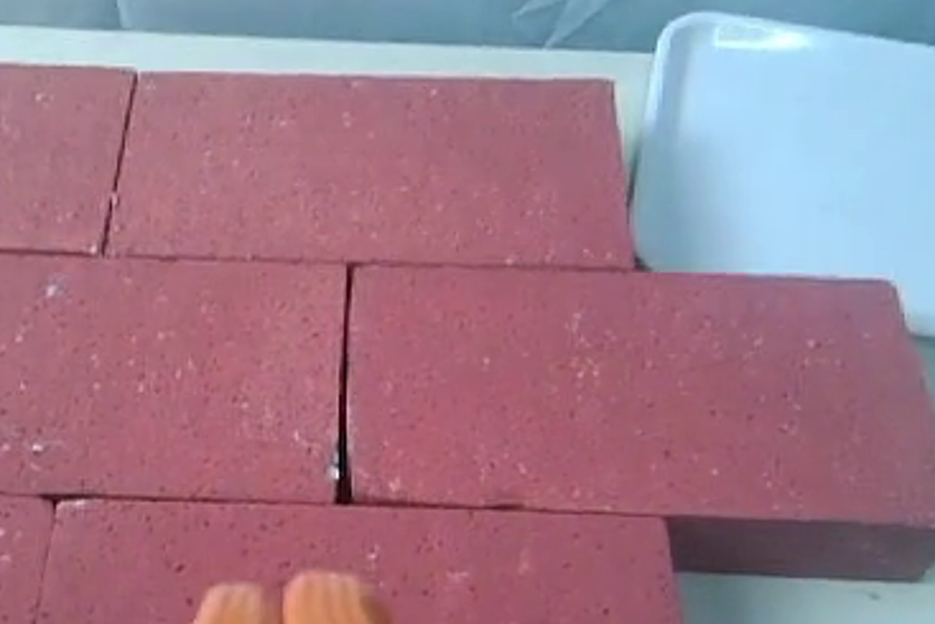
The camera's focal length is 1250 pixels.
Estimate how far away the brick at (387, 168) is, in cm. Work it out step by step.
Actual span ≈ 23.6 cm
Opposite edges: (122, 163), (621, 174)
Apparent span = √((621 - 122)² + (174 - 163)²) = 499 px
Distance = focal length × actual span / apparent span = 1250 × 23.6 / 499 = 59.1 cm
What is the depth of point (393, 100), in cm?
62.1
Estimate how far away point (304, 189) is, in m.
0.589
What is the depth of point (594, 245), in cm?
56.6
